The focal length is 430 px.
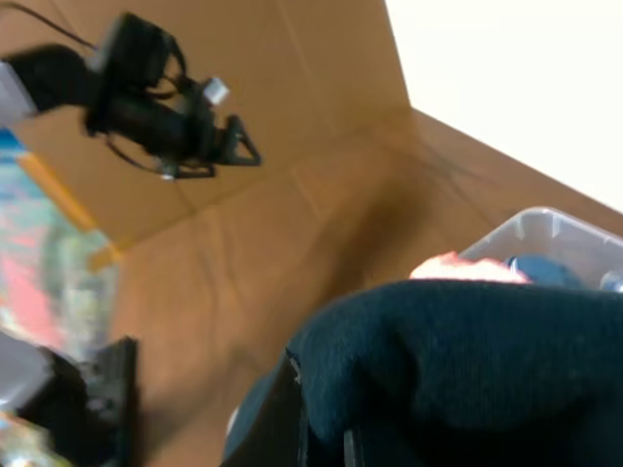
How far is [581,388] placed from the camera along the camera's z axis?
7.8 centimetres

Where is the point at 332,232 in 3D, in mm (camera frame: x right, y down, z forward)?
(40, -2, 787)

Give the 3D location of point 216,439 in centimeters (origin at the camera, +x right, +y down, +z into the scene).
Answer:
(-11.9, 25.9, 54.3)

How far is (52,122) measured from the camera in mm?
880

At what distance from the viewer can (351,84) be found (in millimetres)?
1004

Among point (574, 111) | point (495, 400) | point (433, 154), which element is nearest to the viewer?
point (495, 400)

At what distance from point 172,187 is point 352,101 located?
0.472 m

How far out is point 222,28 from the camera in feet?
2.879

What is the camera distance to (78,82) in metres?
0.433

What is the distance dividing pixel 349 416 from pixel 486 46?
75.5 centimetres

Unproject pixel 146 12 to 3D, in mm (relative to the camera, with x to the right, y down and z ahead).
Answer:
(-318, -426, 829)

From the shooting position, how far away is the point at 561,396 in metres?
0.078

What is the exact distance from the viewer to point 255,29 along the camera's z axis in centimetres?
89.4

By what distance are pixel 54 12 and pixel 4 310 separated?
2.278ft

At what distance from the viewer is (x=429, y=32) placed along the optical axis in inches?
32.57

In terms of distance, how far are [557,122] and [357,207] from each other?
14.13 inches

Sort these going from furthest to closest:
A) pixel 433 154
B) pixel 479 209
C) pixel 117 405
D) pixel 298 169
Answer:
1. pixel 298 169
2. pixel 433 154
3. pixel 479 209
4. pixel 117 405

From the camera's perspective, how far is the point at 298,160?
41.77 inches

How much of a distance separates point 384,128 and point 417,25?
246 millimetres

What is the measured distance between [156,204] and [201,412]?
579 millimetres

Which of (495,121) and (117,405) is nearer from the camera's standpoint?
(117,405)

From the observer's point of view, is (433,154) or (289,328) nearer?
(289,328)

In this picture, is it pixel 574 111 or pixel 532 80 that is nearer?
pixel 574 111
